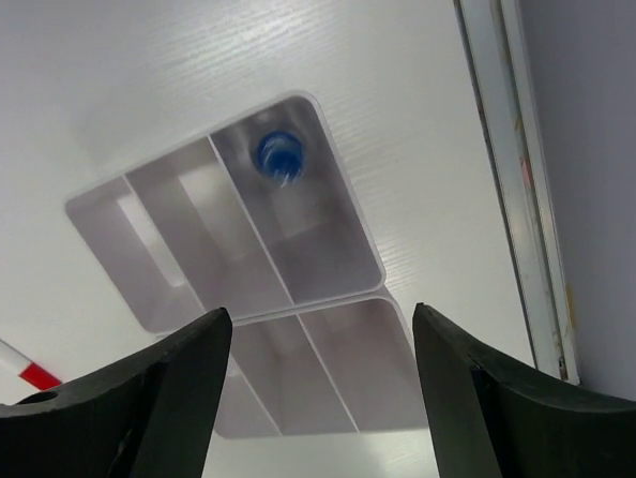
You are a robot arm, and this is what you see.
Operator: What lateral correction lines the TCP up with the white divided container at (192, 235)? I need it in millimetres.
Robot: left by 87 mm
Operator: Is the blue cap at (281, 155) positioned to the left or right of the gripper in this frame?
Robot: left
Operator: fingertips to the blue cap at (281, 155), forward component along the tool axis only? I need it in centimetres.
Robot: around 7.2 cm
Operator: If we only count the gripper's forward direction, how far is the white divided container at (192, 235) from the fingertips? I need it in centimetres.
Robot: around 10.8 cm
